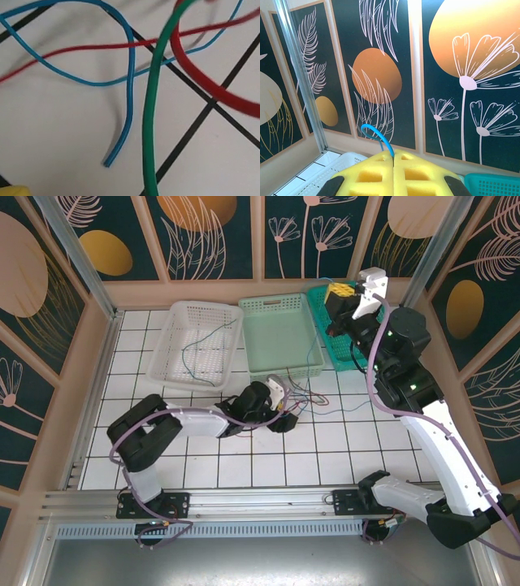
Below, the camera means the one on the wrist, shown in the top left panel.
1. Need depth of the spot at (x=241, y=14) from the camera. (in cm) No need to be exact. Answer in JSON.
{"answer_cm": 22}
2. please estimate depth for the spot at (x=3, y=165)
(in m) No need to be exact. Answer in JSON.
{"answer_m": 0.15}
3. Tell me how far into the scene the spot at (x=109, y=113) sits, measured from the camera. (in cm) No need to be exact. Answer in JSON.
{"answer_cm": 17}
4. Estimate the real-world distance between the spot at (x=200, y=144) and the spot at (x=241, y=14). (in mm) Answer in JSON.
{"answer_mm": 97}
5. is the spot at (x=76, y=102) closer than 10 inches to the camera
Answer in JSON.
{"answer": true}
